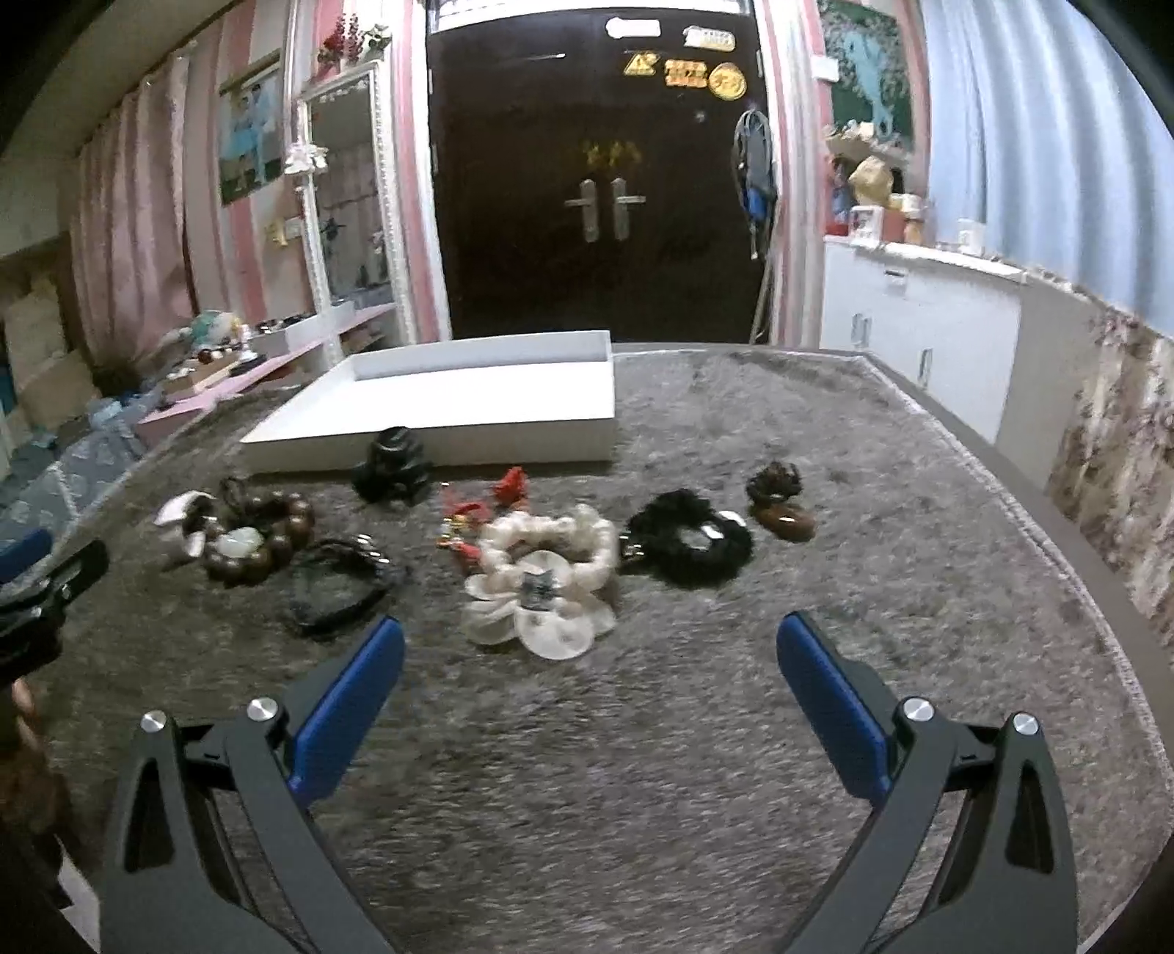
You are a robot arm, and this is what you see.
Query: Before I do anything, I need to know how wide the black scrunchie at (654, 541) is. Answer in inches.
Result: 2.5 inches
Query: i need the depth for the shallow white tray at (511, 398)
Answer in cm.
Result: 42.9 centimeters
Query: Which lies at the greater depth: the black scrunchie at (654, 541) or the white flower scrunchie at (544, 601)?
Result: The black scrunchie
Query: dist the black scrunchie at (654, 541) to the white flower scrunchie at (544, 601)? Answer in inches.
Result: 2.6 inches
